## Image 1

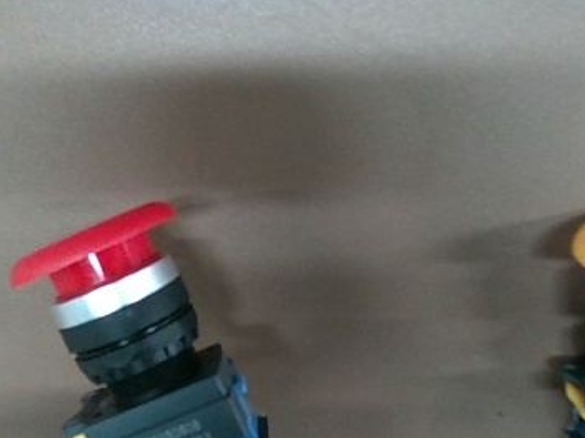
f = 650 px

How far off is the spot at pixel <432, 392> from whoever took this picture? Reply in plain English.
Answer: It's 179 mm away.
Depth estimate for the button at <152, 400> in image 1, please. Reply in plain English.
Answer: 130 mm from the camera.
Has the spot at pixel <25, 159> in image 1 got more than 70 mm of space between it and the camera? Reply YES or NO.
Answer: YES
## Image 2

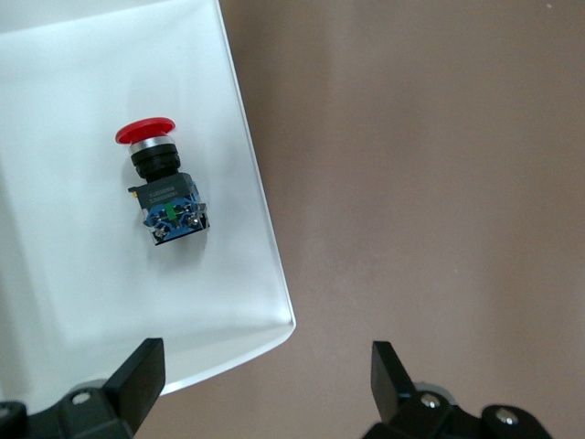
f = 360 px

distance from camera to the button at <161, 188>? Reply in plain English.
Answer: 229 mm, roughly.
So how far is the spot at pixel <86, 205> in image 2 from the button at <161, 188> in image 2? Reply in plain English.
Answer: Around 69 mm, point to point.
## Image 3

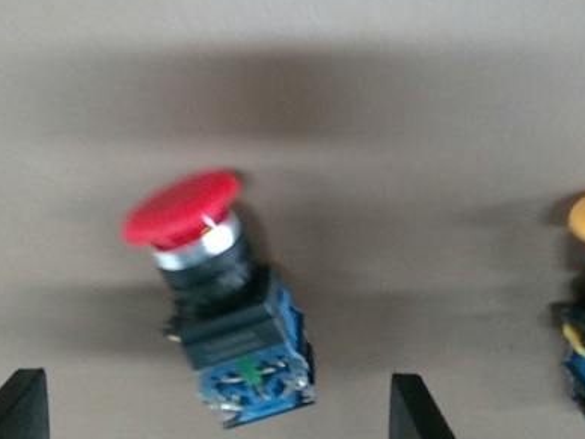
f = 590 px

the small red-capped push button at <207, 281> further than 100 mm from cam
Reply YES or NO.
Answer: YES
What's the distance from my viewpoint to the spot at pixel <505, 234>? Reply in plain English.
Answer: 201 mm or so.
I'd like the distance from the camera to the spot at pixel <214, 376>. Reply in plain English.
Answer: That's 189 mm.
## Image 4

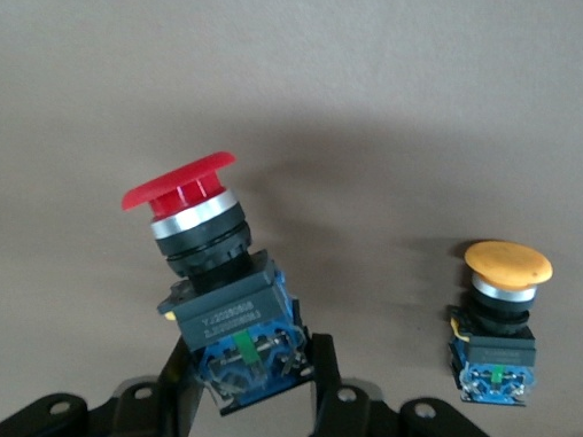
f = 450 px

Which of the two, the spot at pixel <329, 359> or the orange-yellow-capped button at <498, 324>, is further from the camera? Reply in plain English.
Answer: the orange-yellow-capped button at <498, 324>
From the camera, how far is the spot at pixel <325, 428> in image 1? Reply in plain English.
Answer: It's 182 mm away.
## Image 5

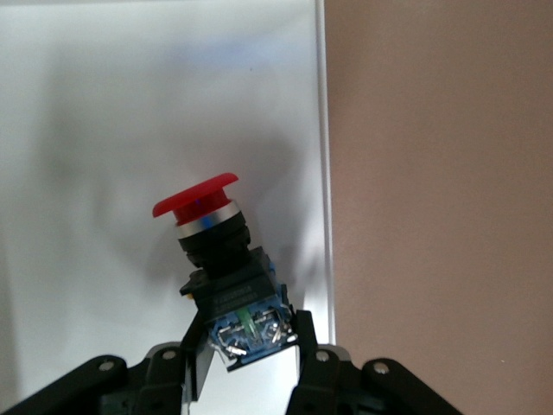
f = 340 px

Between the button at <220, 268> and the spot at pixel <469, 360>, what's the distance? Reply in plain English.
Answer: Roughly 311 mm in a straight line.
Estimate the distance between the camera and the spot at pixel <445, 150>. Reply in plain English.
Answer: I'd estimate 312 mm.
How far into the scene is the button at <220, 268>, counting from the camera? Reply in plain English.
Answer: It's 141 mm away.
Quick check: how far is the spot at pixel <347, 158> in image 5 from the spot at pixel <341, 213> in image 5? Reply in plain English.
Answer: approx 51 mm
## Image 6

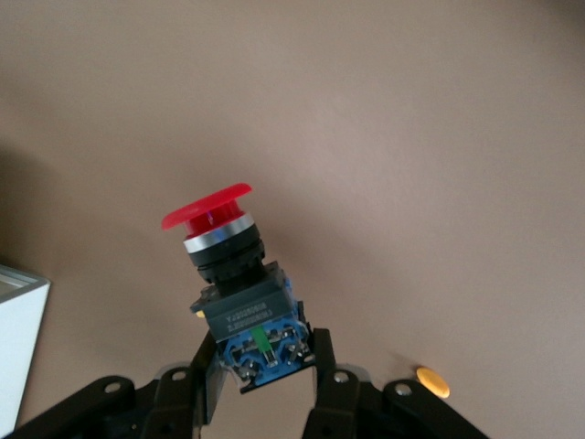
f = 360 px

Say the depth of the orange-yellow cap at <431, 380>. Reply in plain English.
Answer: Around 393 mm.
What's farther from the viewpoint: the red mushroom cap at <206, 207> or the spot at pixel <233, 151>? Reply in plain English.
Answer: The spot at pixel <233, 151>, I'd say.
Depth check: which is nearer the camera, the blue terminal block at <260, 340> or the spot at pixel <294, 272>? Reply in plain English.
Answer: The blue terminal block at <260, 340>, it seems.
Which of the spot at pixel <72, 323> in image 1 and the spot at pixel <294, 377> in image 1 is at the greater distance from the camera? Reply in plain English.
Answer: That would be the spot at pixel <294, 377> in image 1.
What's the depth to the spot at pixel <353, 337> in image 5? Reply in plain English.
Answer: The depth is 327 mm.
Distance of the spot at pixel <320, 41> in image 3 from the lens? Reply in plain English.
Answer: It's 181 mm away.
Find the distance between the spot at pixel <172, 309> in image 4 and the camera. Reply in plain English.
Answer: 138 mm or so.
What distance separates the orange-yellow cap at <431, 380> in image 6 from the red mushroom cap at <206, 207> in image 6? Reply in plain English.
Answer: Straight line: 370 mm.
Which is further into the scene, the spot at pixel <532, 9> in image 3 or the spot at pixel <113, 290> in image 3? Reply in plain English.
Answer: Probably the spot at pixel <113, 290> in image 3.
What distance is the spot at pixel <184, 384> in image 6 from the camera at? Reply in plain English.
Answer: Close to 112 mm.
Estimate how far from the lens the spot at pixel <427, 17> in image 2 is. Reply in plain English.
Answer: It's roughly 407 mm from the lens.
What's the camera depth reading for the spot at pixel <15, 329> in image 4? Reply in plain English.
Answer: 286 mm, roughly.
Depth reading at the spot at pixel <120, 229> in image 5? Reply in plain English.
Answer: 173 mm, roughly.
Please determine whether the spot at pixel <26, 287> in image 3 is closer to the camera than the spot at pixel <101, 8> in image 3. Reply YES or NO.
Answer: NO
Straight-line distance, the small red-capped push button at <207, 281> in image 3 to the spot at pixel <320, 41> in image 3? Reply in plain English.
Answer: That's roughly 82 mm.
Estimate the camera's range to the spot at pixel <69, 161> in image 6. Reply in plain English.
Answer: Depth: 401 mm.
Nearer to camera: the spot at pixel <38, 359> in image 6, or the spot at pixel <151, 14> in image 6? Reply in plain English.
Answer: The spot at pixel <151, 14> in image 6 is nearer the lens.
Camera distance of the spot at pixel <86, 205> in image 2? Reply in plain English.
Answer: About 254 mm.
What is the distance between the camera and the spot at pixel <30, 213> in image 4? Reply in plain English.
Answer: 261 mm or so.
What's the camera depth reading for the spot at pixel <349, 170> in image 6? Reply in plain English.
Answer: Maybe 386 mm.
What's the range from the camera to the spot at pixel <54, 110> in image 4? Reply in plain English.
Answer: Close to 241 mm.
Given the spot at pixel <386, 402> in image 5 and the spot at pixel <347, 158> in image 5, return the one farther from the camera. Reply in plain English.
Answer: The more distant is the spot at pixel <347, 158> in image 5.
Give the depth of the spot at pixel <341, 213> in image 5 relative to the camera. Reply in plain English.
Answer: About 317 mm.
